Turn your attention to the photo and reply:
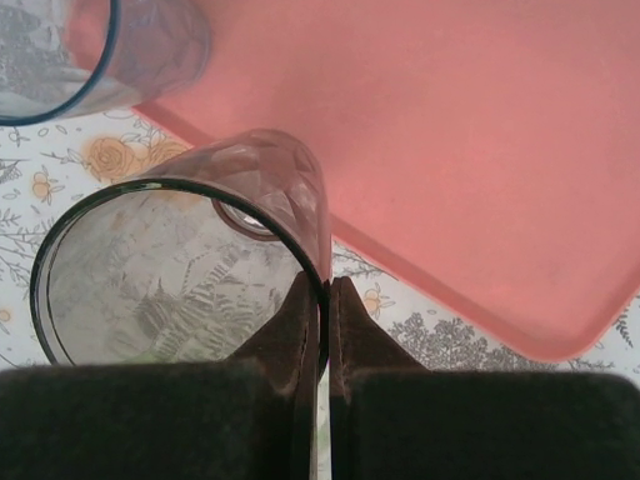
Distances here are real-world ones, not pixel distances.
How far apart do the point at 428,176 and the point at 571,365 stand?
16.4 cm

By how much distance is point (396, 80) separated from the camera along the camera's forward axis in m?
0.285

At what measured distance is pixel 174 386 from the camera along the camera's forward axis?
3.5cm

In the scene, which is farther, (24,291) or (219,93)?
(24,291)

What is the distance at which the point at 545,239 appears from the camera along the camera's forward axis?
30.5 cm

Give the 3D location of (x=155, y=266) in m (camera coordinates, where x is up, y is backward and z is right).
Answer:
(-0.010, -0.187, -0.062)

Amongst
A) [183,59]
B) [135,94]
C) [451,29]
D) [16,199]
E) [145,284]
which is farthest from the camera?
[16,199]

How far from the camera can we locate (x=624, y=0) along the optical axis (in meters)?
0.265

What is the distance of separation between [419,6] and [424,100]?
0.173 ft

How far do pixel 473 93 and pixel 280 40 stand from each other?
0.117 metres

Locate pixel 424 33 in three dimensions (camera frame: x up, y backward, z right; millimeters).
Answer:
(120, -277, 60)

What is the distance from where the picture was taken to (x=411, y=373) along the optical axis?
35mm

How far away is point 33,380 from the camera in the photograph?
1.41 inches

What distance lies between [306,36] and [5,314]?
0.280 metres

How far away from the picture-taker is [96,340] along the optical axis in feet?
0.512

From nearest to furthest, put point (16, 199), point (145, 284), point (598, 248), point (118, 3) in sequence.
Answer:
1. point (118, 3)
2. point (145, 284)
3. point (598, 248)
4. point (16, 199)

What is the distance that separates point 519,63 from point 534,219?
0.095 m

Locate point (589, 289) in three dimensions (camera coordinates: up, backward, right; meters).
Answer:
(-0.032, -0.311, 0.173)

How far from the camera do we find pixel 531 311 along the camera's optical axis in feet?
1.044

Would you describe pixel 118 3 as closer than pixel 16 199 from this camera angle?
Yes

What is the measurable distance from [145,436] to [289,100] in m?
0.277

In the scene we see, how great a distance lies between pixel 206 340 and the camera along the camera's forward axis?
178 millimetres
